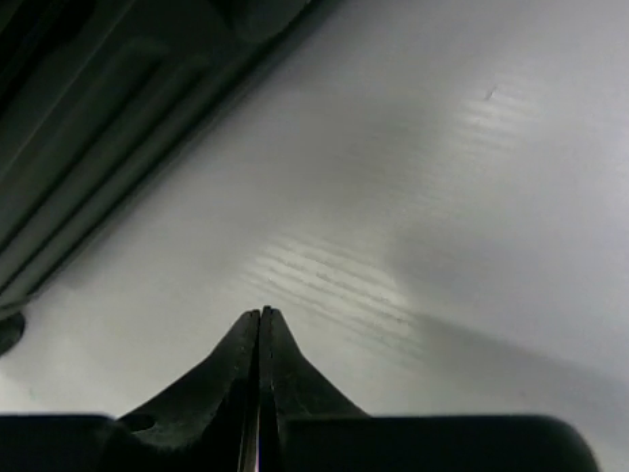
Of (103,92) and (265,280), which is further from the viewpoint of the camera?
(265,280)

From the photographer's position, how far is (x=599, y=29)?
160 mm

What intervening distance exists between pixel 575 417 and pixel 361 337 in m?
0.075

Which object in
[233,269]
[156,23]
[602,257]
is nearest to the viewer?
[156,23]

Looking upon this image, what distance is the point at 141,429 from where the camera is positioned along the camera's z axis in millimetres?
69

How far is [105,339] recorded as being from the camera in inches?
10.44

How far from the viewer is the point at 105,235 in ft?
0.846

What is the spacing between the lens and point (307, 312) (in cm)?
21.2

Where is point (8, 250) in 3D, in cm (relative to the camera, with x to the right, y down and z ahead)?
(-10.6, 0.5, 17.9)

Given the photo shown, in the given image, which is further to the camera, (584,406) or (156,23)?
(584,406)

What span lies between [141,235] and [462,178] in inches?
5.79

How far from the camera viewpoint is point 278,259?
0.708ft

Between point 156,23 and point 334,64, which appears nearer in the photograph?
point 156,23

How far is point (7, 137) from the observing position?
0.408 ft

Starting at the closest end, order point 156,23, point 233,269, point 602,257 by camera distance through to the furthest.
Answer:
point 156,23, point 602,257, point 233,269

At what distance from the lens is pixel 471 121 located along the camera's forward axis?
0.178m

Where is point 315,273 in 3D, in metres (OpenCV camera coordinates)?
(0.000, 0.015, 0.209)

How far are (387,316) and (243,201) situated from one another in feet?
0.244

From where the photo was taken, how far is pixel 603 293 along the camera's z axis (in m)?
0.166

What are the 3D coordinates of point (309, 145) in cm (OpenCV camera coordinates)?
(-0.2, -3.4, 20.5)

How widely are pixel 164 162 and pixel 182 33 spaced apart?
0.074 metres

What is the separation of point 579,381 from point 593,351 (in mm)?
11

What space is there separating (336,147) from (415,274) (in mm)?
54
